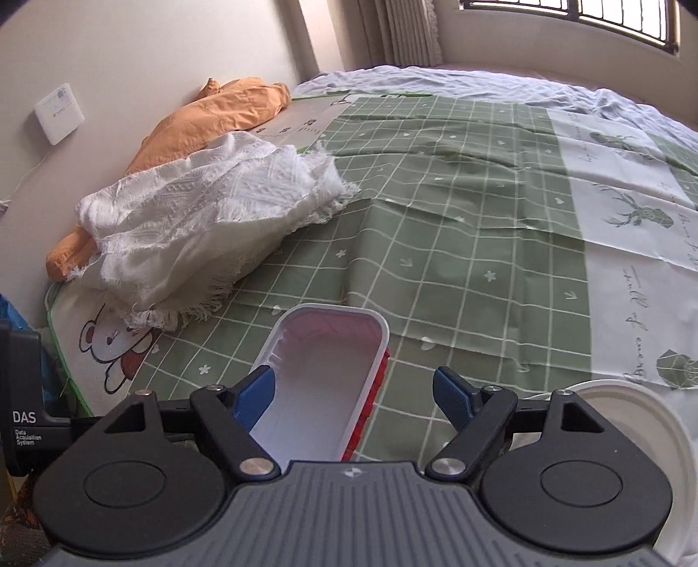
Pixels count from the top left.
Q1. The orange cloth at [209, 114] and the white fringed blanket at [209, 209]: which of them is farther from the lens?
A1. The orange cloth

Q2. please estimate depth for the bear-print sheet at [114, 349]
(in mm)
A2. Approximately 398 mm

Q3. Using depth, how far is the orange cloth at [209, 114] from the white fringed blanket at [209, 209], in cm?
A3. Approximately 60.4 cm

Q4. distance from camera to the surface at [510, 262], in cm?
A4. Approximately 35.6 cm

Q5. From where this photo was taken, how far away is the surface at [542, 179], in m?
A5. Approximately 0.459 m

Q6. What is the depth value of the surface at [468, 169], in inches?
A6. Approximately 19.8 in

